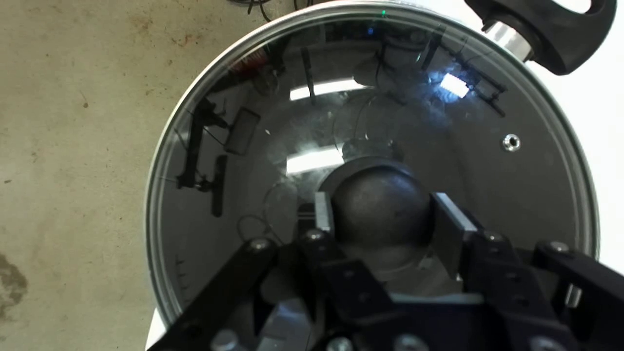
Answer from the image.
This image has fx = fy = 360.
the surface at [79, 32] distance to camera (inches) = 42.1
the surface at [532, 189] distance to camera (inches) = 8.8
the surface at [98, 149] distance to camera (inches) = 41.7
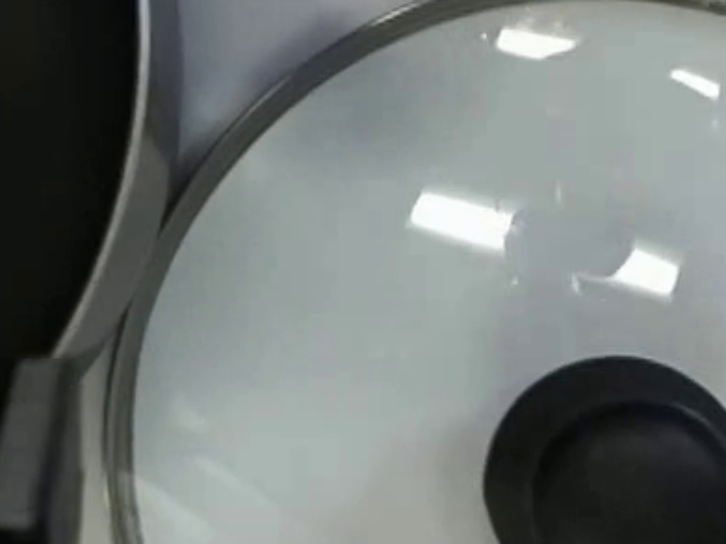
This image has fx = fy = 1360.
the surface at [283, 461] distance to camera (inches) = 14.5
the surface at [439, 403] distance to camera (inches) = 14.4
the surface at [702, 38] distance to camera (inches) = 14.4
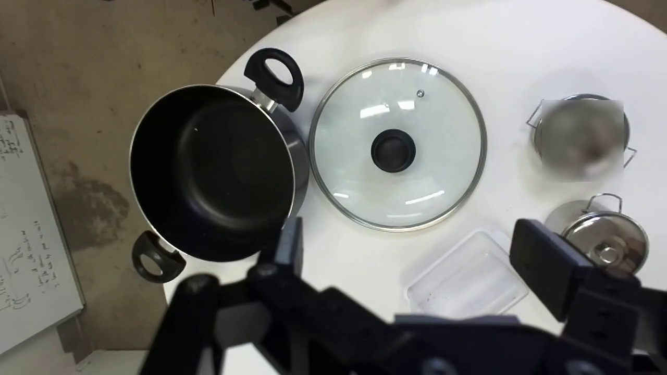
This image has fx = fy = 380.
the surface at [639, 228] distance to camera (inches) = 17.0
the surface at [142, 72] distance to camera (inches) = 54.9
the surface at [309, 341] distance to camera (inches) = 3.7
